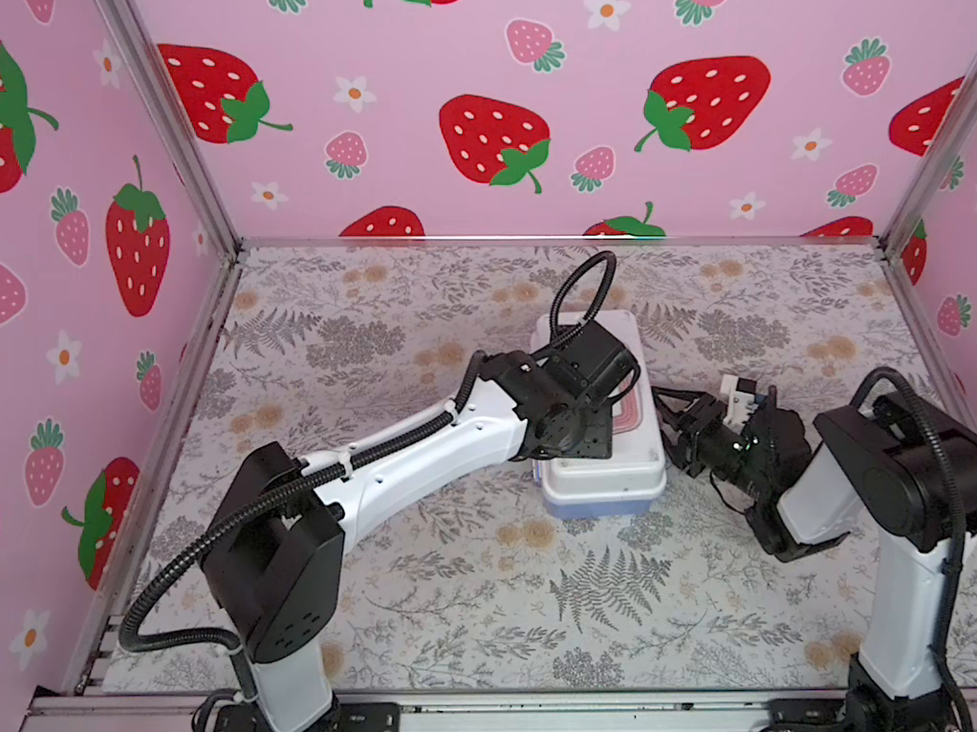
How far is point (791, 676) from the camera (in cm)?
80.2
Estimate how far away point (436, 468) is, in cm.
52.8
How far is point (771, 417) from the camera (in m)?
0.80
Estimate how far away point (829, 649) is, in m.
0.82
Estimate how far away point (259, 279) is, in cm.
119.1
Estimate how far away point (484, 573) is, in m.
0.88
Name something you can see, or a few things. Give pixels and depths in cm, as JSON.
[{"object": "aluminium base rail frame", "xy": [689, 731], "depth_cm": 77.2}]
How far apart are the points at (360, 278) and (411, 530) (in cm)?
46.0
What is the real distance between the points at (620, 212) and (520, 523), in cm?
57.8
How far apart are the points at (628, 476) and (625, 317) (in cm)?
23.1
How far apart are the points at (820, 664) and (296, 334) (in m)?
0.86
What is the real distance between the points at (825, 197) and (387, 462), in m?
0.99
